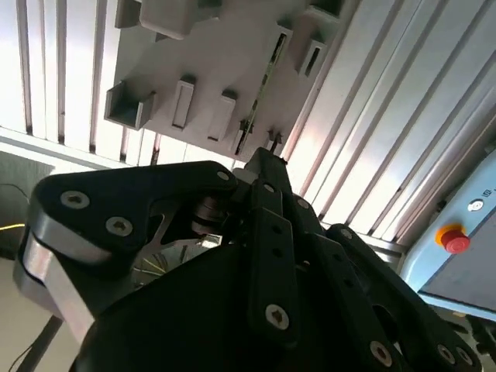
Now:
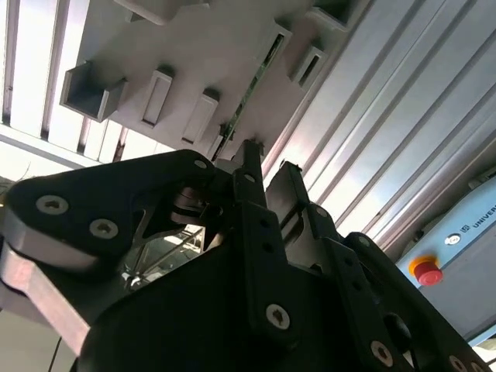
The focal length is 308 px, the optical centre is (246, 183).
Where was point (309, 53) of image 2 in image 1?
[310, 47]
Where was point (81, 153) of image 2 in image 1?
[123, 162]
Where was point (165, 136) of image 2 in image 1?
[193, 137]
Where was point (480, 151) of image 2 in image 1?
[492, 116]
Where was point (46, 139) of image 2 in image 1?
[93, 153]
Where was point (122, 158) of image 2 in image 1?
[156, 162]
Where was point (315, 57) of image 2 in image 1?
[316, 49]
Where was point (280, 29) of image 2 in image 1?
[282, 29]
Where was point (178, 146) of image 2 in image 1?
[205, 145]
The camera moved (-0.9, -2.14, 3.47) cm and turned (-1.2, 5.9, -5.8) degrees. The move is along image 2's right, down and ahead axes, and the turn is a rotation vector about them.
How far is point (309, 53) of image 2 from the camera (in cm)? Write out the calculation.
In image 1: (310, 47)
Lens distortion: small
Corrected for the turn = (310, 47) rotated by (1.2, -5.9, 5.8) degrees = (292, 47)
Disparity in x = 292 - 309 = -17 px
Pixels from centre = 292 - 246 = 46 px
Depth = (focal length · move right - pixels from centre · move ahead) / disparity = (308 · (-0.9) - 46 · 3.47) / (-17) = (-277.2 - 159.62) / (-17) = -436.82 / (-17) = 25.7 cm
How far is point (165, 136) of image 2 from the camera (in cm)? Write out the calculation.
In image 1: (193, 137)
Lens distortion: small
Corrected for the turn = (193, 137) rotated by (1.2, -5.9, 5.8) degrees = (165, 122)
Disparity in y = 122 - 136 = -14 px
Pixels from centre = 122 - 183 = -61 px
Depth = (focal length · move down - pixels from centre · move ahead) / disparity = (308 · (-2.14) - (-61) · 3.47) / (-14) = (-659.12 - (-211.67)) / (-14) = -447.45 / (-14) = 32.0 cm
